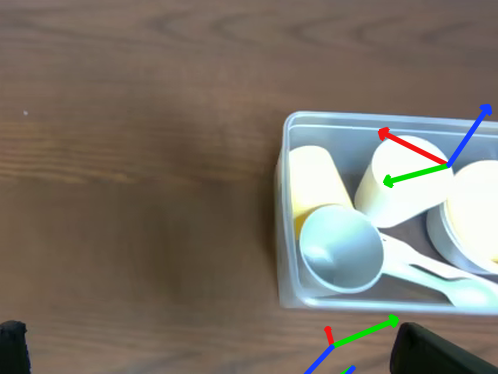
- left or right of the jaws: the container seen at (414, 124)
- right
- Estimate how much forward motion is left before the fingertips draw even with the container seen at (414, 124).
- approximately 29.9 centimeters
